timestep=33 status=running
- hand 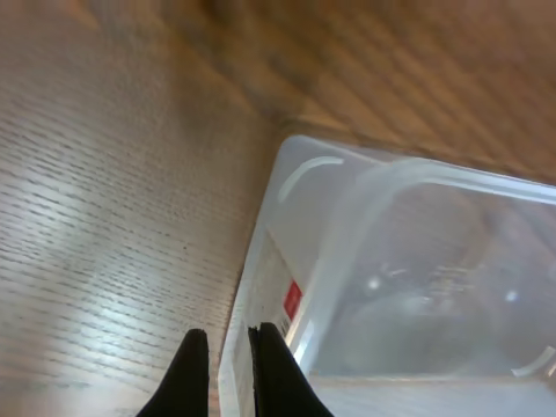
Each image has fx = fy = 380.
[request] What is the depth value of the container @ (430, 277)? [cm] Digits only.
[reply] 25.9
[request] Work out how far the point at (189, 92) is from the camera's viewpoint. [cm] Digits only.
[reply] 16.8
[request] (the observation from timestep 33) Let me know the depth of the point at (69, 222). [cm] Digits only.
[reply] 17.2
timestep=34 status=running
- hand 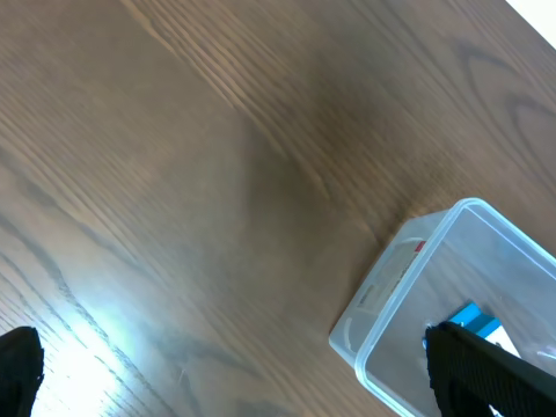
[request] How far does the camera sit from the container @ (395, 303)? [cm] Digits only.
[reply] 30.7
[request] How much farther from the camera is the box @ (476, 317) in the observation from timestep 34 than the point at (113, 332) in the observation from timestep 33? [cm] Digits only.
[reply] 22.3
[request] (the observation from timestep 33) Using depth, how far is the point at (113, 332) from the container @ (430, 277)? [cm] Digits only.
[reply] 20.2
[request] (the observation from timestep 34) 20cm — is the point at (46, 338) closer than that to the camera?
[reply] no
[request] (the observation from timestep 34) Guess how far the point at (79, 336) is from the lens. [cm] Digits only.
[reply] 33.5
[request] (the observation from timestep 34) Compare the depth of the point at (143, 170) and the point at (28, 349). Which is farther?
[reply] point at (143, 170)
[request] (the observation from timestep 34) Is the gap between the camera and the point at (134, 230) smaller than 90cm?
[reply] yes
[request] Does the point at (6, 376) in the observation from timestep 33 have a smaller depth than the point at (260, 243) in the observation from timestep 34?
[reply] yes
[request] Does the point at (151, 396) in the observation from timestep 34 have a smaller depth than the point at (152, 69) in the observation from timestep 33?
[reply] no
